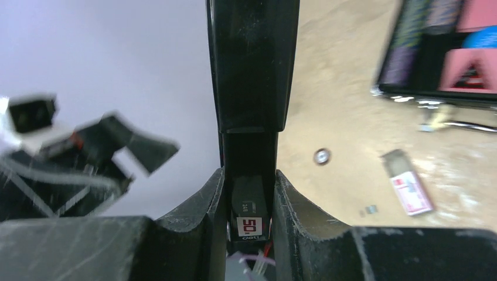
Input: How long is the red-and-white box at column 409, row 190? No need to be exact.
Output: 7 cm.
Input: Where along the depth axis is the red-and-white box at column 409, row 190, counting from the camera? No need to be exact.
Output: 42 cm.
